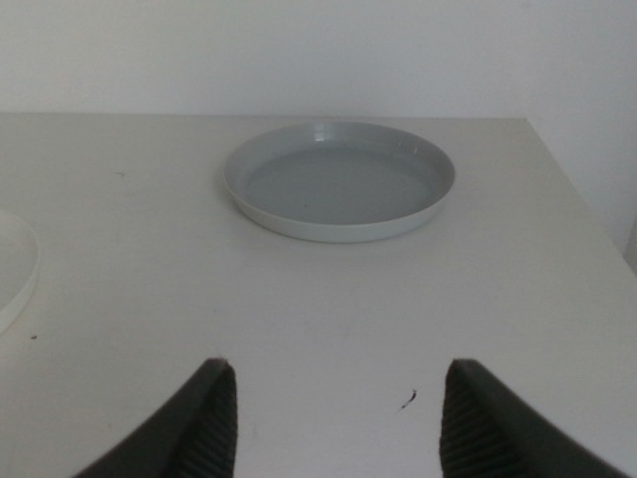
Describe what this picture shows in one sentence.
A shallow round grey dish sits on a pale tabletop near a wall, with part of a whitish round dish at the left edge and two dark gripper fingers at the bottom.
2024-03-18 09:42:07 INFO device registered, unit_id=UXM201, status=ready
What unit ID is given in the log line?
UXM201
Depth reading at pixel 259,292 (centimetres)?
around 37.9 cm
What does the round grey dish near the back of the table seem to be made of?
Probably plastic
